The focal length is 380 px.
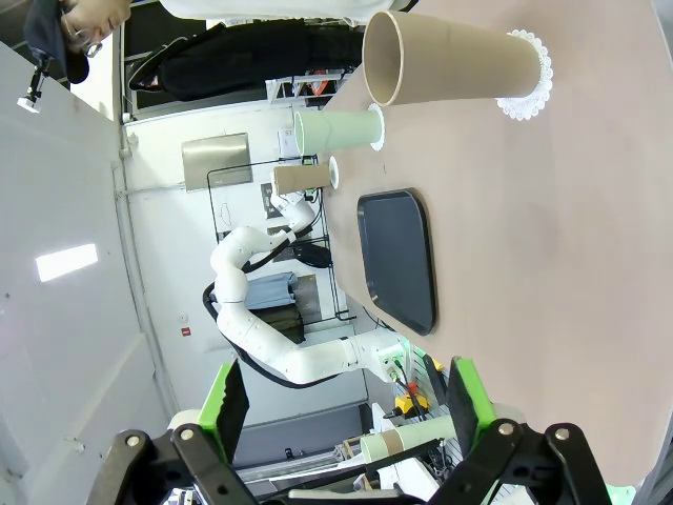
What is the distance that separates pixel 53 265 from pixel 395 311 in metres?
2.653

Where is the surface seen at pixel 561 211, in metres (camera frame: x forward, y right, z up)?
(0.327, 0.217, 0.049)

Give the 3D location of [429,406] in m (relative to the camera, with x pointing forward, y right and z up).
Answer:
(1.078, 0.274, -0.438)

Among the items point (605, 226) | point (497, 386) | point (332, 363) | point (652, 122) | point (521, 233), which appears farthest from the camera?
point (332, 363)

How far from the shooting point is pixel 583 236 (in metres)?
0.304

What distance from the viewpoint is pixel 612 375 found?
0.923ft

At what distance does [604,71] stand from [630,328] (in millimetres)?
220

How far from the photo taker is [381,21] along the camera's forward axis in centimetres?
28.7

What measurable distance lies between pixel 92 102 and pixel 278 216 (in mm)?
2675

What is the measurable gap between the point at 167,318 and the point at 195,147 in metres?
2.114

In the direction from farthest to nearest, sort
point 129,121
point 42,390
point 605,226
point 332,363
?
point 129,121
point 42,390
point 332,363
point 605,226

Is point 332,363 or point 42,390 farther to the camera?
point 42,390

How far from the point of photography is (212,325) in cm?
448.5

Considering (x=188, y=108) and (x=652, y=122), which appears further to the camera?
(x=188, y=108)

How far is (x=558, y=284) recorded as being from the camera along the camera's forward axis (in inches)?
13.59

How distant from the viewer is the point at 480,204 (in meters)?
0.460

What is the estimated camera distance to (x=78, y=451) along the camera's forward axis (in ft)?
6.540

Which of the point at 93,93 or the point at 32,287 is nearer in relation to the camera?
the point at 32,287

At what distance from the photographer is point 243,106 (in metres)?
4.291

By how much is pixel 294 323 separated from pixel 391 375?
10.750 feet

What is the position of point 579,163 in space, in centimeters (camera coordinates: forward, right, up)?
(28.9, 21.8, 8.9)

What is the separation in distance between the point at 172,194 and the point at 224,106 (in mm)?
1234

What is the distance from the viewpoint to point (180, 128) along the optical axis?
13.694 ft
